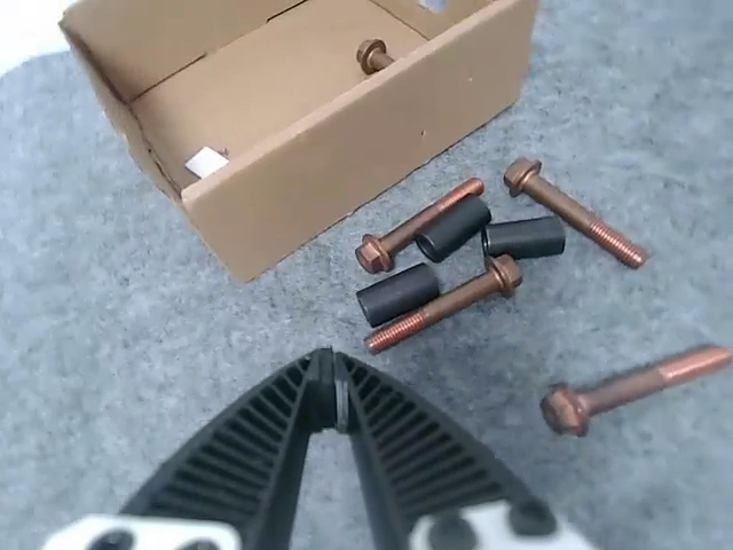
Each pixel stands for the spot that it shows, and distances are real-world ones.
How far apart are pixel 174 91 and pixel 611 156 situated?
27.2cm

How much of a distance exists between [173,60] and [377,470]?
13.12 inches

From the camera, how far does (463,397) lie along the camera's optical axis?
216 mm

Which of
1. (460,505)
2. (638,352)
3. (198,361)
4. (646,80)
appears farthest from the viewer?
(646,80)

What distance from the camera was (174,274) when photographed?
0.27m

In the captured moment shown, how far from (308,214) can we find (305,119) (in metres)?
0.05

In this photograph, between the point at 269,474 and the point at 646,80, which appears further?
the point at 646,80

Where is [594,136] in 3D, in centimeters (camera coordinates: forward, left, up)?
(27.5, -12.2, 7.3)

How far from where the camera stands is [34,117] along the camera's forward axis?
0.36 meters

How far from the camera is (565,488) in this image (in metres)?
0.19

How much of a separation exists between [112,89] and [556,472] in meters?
0.33

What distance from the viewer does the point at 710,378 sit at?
20.5cm

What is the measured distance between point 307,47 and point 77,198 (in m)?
0.17

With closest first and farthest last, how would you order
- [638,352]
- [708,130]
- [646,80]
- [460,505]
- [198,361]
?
[460,505]
[638,352]
[198,361]
[708,130]
[646,80]

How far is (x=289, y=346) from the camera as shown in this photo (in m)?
0.24

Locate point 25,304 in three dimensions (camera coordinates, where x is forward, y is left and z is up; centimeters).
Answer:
(27.8, 18.1, -1.5)

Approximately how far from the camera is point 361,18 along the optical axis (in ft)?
1.16

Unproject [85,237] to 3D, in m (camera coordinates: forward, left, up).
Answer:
(0.295, 0.159, 0.021)

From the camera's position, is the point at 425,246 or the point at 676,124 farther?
the point at 676,124

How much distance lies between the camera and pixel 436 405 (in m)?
0.22

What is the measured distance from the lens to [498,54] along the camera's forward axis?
0.830ft

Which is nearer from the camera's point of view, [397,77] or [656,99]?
[397,77]

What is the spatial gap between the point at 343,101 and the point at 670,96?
188mm
